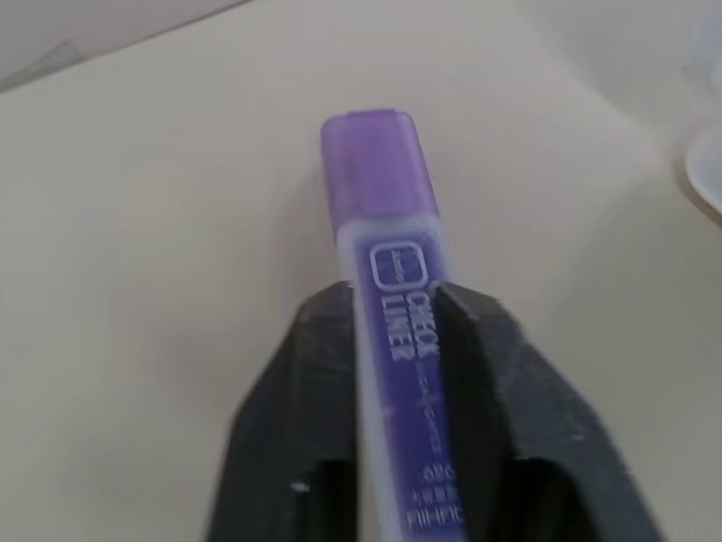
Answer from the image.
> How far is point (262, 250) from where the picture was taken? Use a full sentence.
The camera is separated from point (262, 250) by 147 mm.
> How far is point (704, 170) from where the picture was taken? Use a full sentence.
The camera is separated from point (704, 170) by 156 mm.
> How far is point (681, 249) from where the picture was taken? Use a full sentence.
The camera is separated from point (681, 249) by 149 mm.
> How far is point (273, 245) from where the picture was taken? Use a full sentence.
The camera is separated from point (273, 245) by 148 mm.
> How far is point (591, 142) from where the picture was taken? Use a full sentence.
The camera is separated from point (591, 142) by 165 mm.
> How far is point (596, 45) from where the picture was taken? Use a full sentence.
The camera is separated from point (596, 45) by 186 mm.
